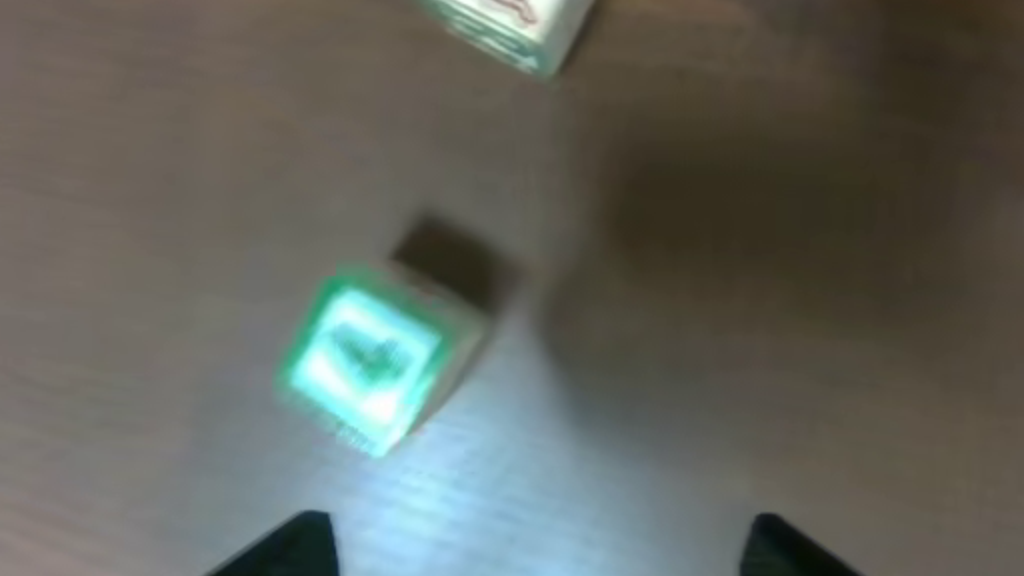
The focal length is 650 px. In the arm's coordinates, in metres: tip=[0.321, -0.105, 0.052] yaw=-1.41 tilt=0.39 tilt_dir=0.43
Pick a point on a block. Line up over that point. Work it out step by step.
Block: at (513, 3)
Where the gripper would land: (557, 434)
Offset right in the image: about -0.007 m
Offset up in the image: about 0.088 m
Image right, in the arm's axes = (cos(yaw), sin(yaw)) = (cos(-1.41), sin(-1.41)) = (0.160, -0.987)
Image up, in the arm's axes = (-sin(yaw), cos(yaw)) = (0.987, 0.160)
Move = offset right * image right + offset up * image up = -0.007 * (0.160, -0.987) + 0.088 * (0.987, 0.160) = (0.086, 0.021) m
Goal = tip + move = (0.321, -0.105) + (0.086, 0.021) = (0.407, -0.084) m
Distance to move = sqrt(0.086^2 + 0.021^2) = 0.089 m
Already lined up (within 0.02 m)? 0.089 >= 0.02, so no
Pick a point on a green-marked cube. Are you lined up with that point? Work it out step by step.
Green-marked cube: at (393, 333)
Where the gripper would land: (557, 434)
Offset right in the image: about -0.031 m
Offset up in the image: about 0.027 m
Image right, in the arm's axes = (cos(yaw), sin(yaw)) = (cos(-1.41), sin(-1.41)) = (0.160, -0.987)
Image up, in the arm's axes = (-sin(yaw), cos(yaw)) = (0.987, 0.160)
Move = offset right * image right + offset up * image up = -0.031 * (0.160, -0.987) + 0.027 * (0.987, 0.160) = (0.022, 0.035) m
Goal = tip + move = (0.321, -0.105) + (0.022, 0.035) = (0.343, -0.070) m
Distance to move = sqrt(0.022^2 + 0.035^2) = 0.041 m
Lined up (within 0.02 m)? 0.041 >= 0.02, so no
